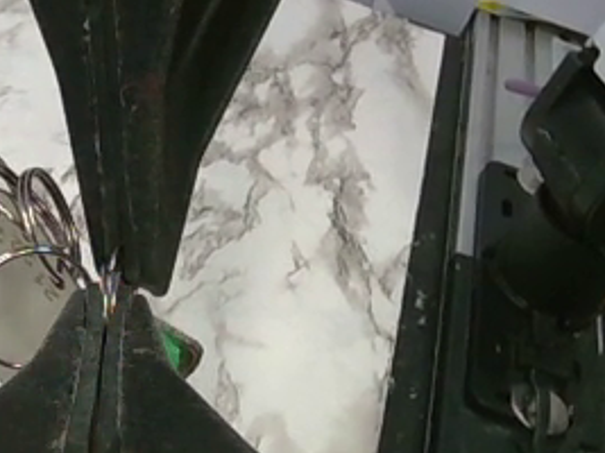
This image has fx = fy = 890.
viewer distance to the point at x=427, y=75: 667 mm
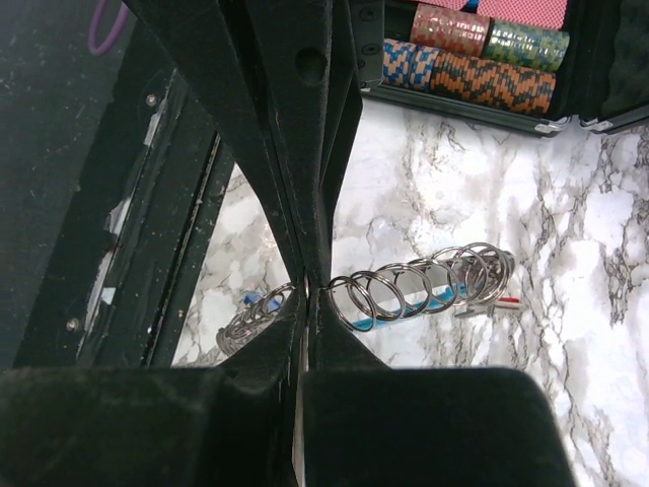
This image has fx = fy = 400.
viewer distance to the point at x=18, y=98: 430 mm
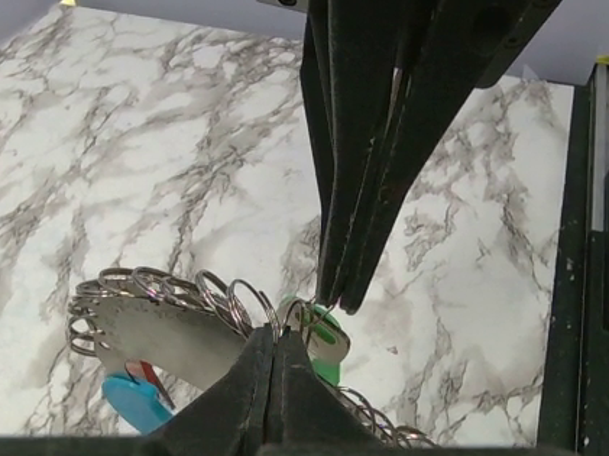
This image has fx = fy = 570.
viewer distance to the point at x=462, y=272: 471 mm
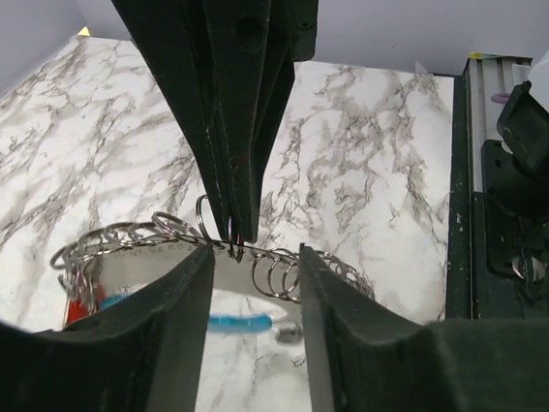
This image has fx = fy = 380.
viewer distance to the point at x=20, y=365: 39 mm
